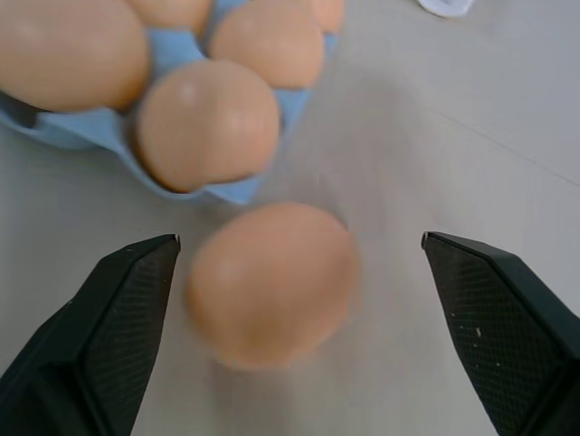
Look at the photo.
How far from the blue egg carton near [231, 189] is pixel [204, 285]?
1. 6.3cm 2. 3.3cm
2
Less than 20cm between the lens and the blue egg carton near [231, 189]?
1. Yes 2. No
1
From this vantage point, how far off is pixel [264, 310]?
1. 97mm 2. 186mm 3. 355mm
1
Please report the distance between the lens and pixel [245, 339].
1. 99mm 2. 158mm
1
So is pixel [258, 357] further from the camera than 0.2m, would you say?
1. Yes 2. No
2
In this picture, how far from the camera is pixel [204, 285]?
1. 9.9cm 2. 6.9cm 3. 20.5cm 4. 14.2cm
1
